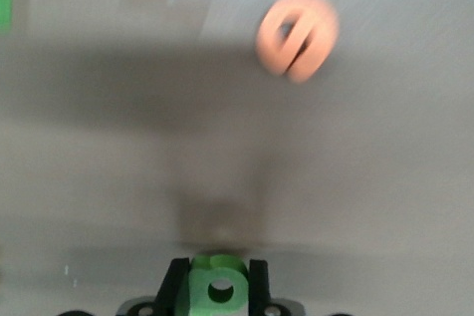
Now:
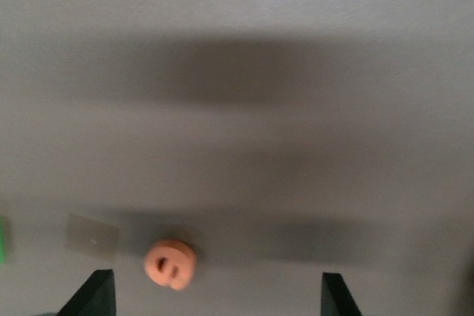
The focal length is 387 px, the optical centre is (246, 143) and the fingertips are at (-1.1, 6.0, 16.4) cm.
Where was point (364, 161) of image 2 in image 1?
out of view
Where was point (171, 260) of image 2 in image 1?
[306, 19]
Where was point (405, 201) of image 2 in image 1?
out of view
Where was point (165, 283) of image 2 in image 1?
[284, 69]
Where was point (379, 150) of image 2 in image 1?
out of view
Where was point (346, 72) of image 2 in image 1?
out of view
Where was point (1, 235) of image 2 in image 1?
out of view
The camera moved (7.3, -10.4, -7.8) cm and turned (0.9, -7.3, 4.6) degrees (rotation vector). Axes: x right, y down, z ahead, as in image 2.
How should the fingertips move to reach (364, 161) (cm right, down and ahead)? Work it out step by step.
Match in image 1: out of view, so can't triangulate
Depth by eye ≈ 18.7 cm
Right of the camera = (x - centre x) · depth / focal length = (364 - 246) · 18.7 / 387 = 5.7 cm
Down from the camera = (y - centre y) · depth / focal length = (161 - 143) · 18.7 / 387 = 0.9 cm
Offset = (right, down, depth) - fingertips = (5.7, 0.9, 18.7) - (-1.1, 6.0, 16.4) = (6.8, -5.1, 2.3) cm
Between the fingers? no
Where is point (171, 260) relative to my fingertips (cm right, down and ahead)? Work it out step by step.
Match in image 1: (306, 19)
Lens distortion: small
With the camera's turn undone = (306, 19) rotated by (-0.9, 7.3, -4.6) degrees = (347, 16)
Shift in y = 16 - 260 = -244 px
Pixels from centre = 16 - 143 = -127 px
Depth = (focal length · move down - pixels from centre · move ahead) / shift = (387 · (-10.4) - (-127) · (-7.8)) / (-244) = (-4024.8 - 990.6) / (-244) = -5015.4 / (-244) = 20.6 cm
Right of the camera = (x - centre x) · depth / focal length = (171 - 246) · 20.6 / 387 = -4.0 cm
Down from the camera = (y - centre y) · depth / focal length = (260 - 143) · 20.6 / 387 = 6.2 cm
Offset = (right, down, depth) - fingertips = (-4.0, 6.2, 20.6) - (-1.1, 6.0, 16.4) = (-2.9, 0.2, 4.2) cm
Between the fingers? no
